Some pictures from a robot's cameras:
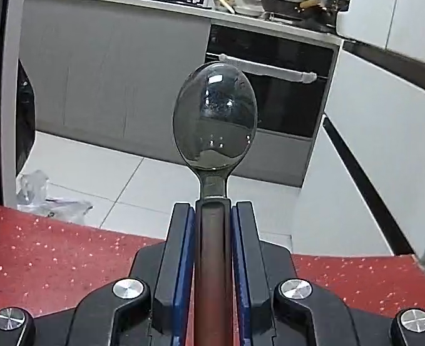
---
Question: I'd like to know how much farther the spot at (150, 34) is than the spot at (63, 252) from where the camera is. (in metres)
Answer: By about 1.31 m.

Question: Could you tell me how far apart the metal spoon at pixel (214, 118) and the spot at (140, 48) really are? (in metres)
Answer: ~1.74 m

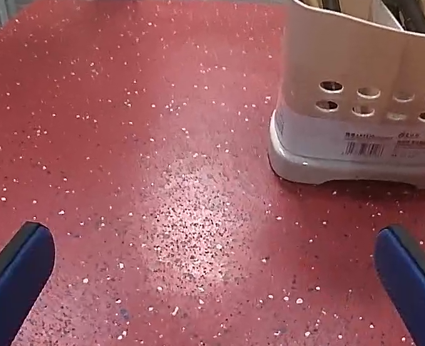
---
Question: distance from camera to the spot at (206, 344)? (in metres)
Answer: About 0.19 m.

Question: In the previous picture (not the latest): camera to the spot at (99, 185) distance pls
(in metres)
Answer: 1.64 m.

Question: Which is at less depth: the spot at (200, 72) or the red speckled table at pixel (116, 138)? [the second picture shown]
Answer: That would be the red speckled table at pixel (116, 138).

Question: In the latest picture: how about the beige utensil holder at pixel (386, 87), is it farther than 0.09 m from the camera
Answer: yes

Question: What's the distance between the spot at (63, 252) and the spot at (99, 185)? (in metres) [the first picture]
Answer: The distance is about 1.28 m.

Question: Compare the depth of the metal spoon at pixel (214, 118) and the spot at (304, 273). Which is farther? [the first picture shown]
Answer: The spot at (304, 273) is more distant.

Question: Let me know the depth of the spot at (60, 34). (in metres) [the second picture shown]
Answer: 0.47 m or so.

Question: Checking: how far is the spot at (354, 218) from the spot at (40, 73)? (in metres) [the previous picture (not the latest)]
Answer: Estimated: 1.70 m.

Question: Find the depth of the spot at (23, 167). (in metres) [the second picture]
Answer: Looks like 0.28 m.

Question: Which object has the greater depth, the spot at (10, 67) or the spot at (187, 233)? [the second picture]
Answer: The spot at (10, 67), it's more distant.

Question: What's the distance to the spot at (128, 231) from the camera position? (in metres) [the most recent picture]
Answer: The depth is 0.25 m.

